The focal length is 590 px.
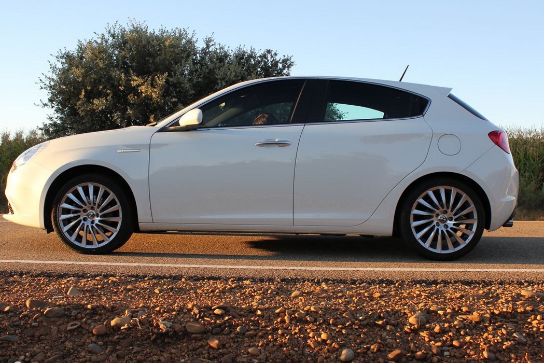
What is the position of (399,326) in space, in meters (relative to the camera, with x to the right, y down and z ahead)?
(0.75, 0.86, 3.48)

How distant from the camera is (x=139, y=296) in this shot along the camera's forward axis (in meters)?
4.04

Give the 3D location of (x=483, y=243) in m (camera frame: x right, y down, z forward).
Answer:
(2.57, 0.75, 7.21)

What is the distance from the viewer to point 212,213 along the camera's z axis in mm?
5953

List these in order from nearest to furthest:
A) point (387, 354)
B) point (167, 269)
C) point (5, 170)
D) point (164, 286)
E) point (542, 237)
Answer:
point (387, 354) → point (164, 286) → point (167, 269) → point (542, 237) → point (5, 170)

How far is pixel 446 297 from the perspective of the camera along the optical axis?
163 inches

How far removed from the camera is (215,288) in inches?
168

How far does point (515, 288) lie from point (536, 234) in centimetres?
402

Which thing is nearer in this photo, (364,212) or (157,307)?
(157,307)

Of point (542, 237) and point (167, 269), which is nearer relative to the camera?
point (167, 269)

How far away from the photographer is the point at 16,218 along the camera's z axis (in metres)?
6.14

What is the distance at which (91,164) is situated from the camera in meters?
6.00

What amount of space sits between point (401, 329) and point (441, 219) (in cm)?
272

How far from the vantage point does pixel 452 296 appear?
413 centimetres

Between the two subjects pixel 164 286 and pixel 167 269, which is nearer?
pixel 164 286

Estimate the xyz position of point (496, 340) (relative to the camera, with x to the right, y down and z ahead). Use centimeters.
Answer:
(126, 89, 332)

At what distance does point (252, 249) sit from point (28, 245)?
2516 millimetres

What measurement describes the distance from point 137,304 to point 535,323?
2.46 metres

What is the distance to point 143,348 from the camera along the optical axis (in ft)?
10.7

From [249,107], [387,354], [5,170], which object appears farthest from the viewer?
[5,170]

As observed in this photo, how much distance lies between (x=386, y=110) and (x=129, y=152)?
8.80ft

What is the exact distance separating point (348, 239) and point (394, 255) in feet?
4.31

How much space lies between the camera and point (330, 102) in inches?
245
